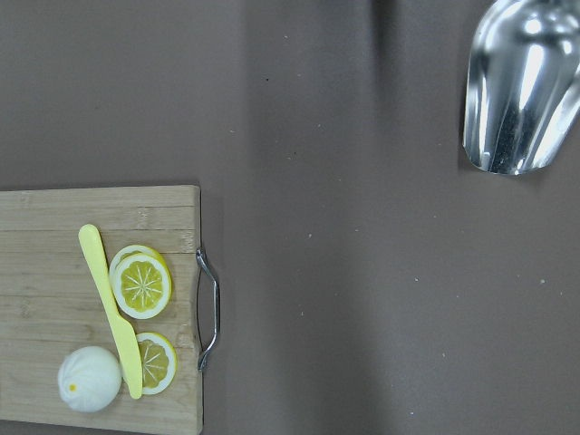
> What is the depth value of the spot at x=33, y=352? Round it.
43cm
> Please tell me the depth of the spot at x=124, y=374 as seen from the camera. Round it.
40cm
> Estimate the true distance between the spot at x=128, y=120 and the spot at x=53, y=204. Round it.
11cm
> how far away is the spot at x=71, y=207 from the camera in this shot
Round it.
42cm
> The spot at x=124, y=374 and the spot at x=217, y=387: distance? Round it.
9cm
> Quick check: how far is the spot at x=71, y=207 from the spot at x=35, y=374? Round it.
18cm
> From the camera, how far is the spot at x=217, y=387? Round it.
41cm
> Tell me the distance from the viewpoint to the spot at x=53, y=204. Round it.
43cm
